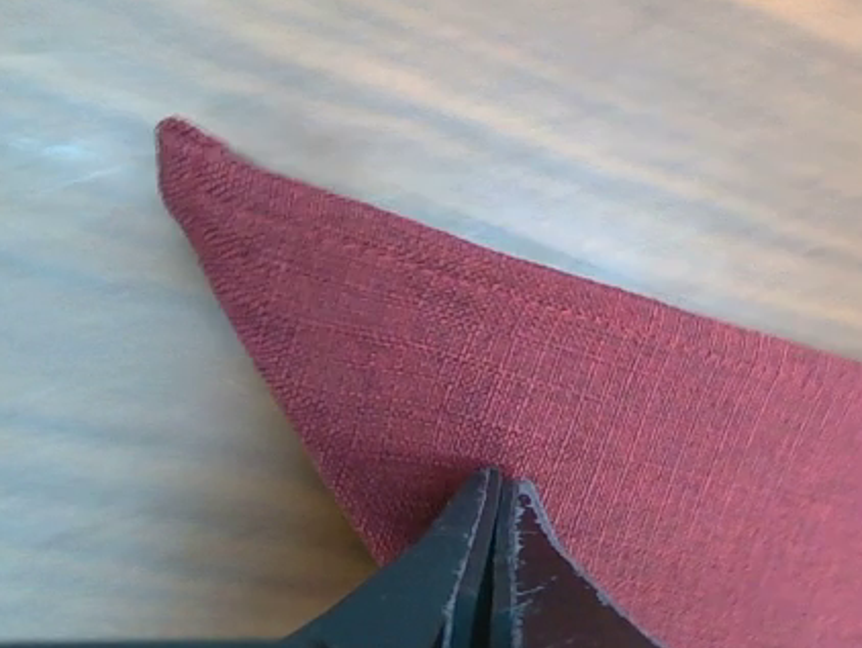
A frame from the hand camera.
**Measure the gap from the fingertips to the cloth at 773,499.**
~0.062 meters

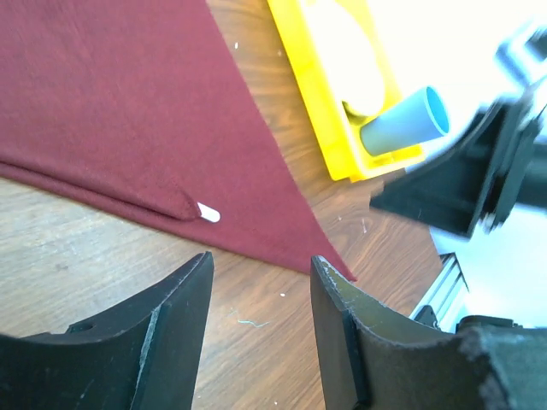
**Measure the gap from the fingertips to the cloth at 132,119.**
~0.241 meters

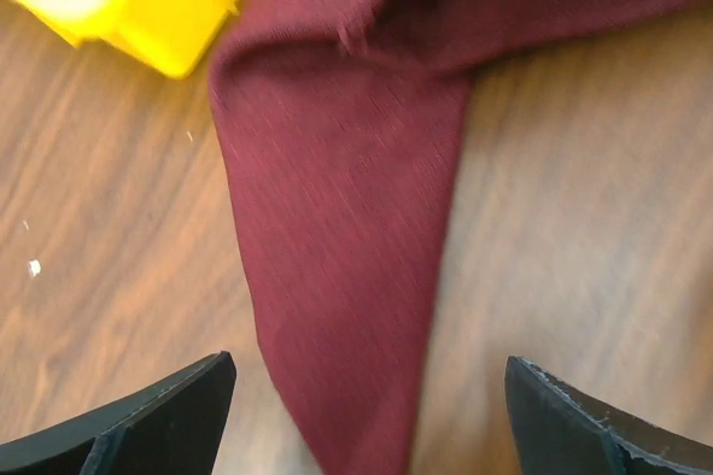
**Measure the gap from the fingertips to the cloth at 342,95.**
~0.106 meters

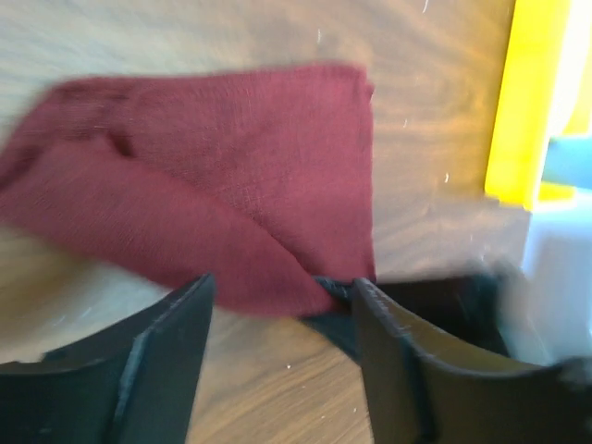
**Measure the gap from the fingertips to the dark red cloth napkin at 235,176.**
~0.079 meters

